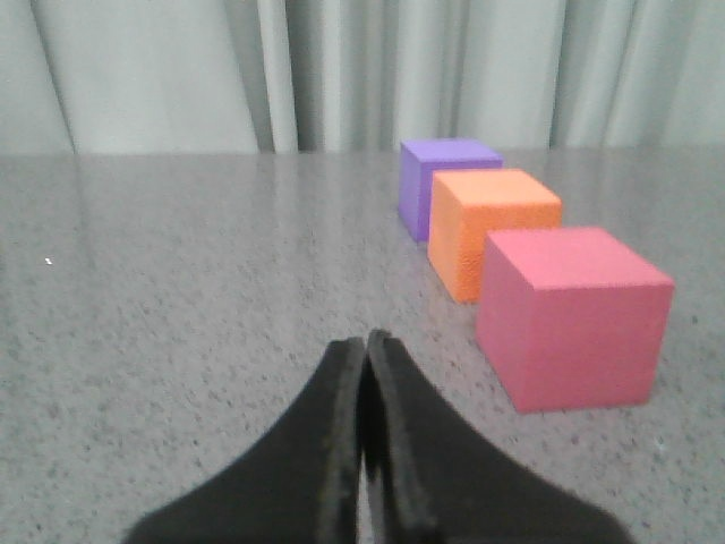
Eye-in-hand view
To switch this shot from landscape to portrait, suppose you rotate it a quarter turn to the left, counterclockwise. Would the purple cube at (424,158) then sit above or below the pink-red cube at (574,306)?
Answer: below
After turning the picture upside down, would the pink-red cube at (574,306) end up nearer the bottom edge than the purple cube at (424,158)?
Answer: no
In the OpenGL convention, where the camera looks down the negative z axis, which object has the more negative z value, the pink-red cube at (574,306) or the purple cube at (424,158)?
Answer: the purple cube
If you covered the left half of this photo with your hand, would most of the pink-red cube at (574,306) still be visible?
Answer: yes
